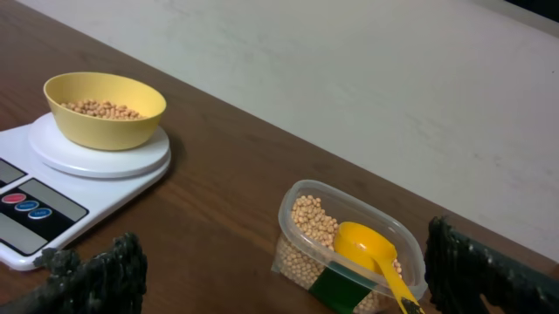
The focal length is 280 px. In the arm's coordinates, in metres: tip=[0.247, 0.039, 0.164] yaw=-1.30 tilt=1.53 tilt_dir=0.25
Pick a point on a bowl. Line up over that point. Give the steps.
Bowl: pixel (104, 110)
Where the gripper would land: below the picture
Error right in the picture ≈ -0.181 m
Error up in the picture ≈ 0.250 m
Picture right, in the arm's axes = (cos(yaw), sin(yaw)) = (cos(-1.30), sin(-1.30)) = (0.267, -0.964)
Picture up, in the arm's axes = (-sin(yaw), cos(yaw)) = (0.964, 0.267)
Move = error right · picture right + error up · picture up = -0.181 · (0.267, -0.964) + 0.250 · (0.964, 0.267) = (0.193, 0.241) m
New position = tip + move = (0.247, 0.039) + (0.193, 0.241) = (0.440, 0.280) m
Length of the move = √(0.193² + 0.241²) = 0.309 m
Lined up before the move (within 0.02 m)? 0.309 ≥ 0.02, so no
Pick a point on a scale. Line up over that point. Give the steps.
Scale: pixel (52, 188)
Where the gripper would land: below the picture
Error right in the picture ≈ -0.169 m
Error up in the picture ≈ 0.149 m
Picture right, in the arm's axes = (cos(yaw), sin(yaw)) = (cos(-1.30), sin(-1.30)) = (0.267, -0.964)
Picture up, in the arm's axes = (-sin(yaw), cos(yaw)) = (0.964, 0.267)
Move = error right · picture right + error up · picture up = -0.169 · (0.267, -0.964) + 0.149 · (0.964, 0.267) = (0.099, 0.203) m
New position = tip + move = (0.247, 0.039) + (0.099, 0.203) = (0.346, 0.242) m
Length of the move = √(0.099² + 0.203²) = 0.226 m
Lined up before the move (within 0.02 m)? 0.226 ≥ 0.02, so no
